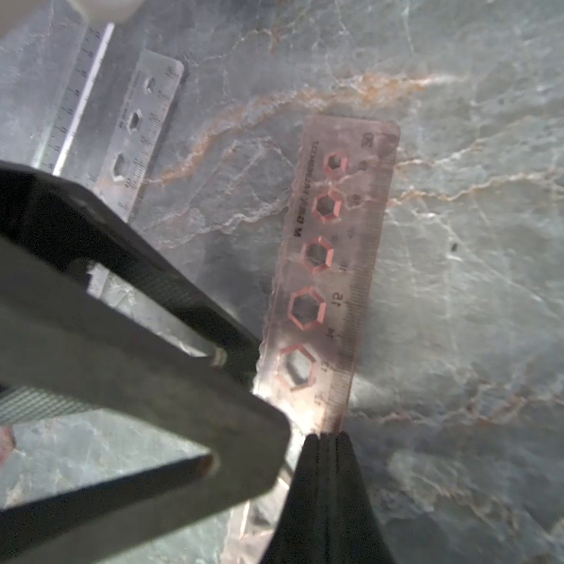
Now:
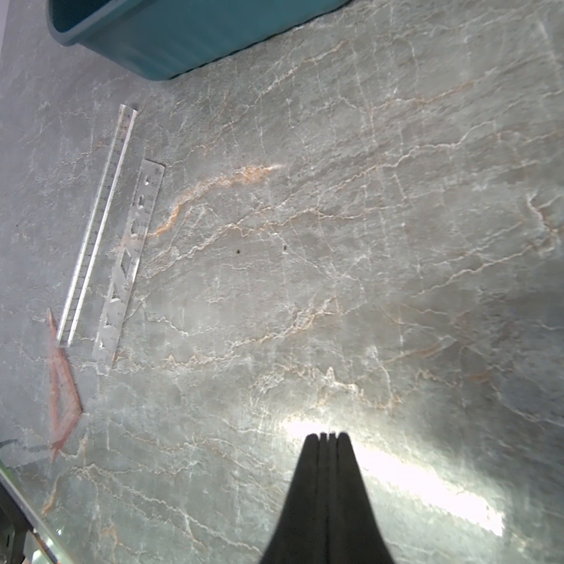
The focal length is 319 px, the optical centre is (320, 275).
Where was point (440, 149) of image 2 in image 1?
out of view
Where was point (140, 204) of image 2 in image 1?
[133, 126]
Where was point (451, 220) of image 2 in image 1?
out of view
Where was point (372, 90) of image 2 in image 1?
out of view
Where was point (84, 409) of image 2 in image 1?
[19, 447]
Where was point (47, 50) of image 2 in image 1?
out of view
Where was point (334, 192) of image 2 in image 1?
out of view
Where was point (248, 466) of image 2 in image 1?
out of view
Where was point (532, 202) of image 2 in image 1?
out of view
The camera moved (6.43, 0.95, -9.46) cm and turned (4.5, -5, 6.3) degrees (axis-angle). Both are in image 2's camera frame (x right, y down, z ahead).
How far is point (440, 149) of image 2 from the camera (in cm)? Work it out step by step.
Match in image 1: out of view, so can't triangulate
Depth ≈ 14.3 cm
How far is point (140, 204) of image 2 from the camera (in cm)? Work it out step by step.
Match in image 1: (133, 126)
Lens distortion: small, but non-square pixels can throw off triangulation
Depth ≈ 25.5 cm
